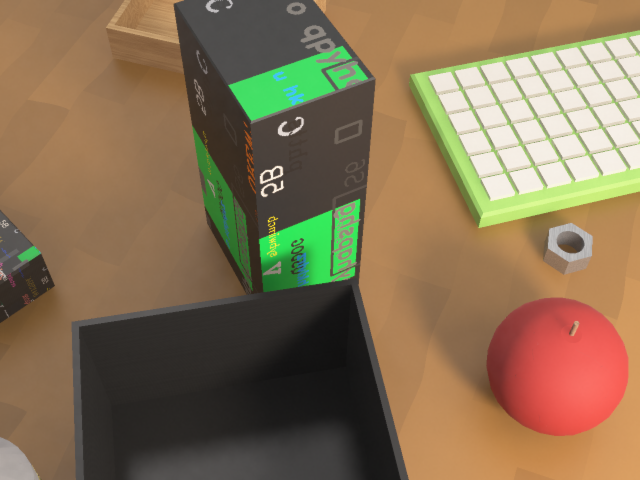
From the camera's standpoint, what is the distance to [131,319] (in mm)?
405

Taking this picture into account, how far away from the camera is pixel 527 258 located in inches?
20.92

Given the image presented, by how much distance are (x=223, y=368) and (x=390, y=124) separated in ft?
0.731

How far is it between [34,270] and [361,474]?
0.700 feet

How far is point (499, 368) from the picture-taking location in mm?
437

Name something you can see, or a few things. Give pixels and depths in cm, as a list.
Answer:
- nut (570,239): 53.3 cm

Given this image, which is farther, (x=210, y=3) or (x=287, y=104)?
(x=210, y=3)

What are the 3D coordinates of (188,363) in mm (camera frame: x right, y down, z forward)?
(-67, 63, 448)

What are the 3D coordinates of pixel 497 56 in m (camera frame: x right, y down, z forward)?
(0.129, -0.133, 0.637)

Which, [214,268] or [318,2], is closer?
[214,268]

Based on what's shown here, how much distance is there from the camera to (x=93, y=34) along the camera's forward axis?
64.7cm

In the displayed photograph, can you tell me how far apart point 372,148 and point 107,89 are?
0.191m

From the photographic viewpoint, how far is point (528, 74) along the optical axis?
1.977 feet

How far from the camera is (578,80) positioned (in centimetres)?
59.9

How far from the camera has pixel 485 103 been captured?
1.919 ft

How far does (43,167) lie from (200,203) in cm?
10.8

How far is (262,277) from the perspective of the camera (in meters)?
0.455

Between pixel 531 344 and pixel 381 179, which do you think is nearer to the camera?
pixel 531 344
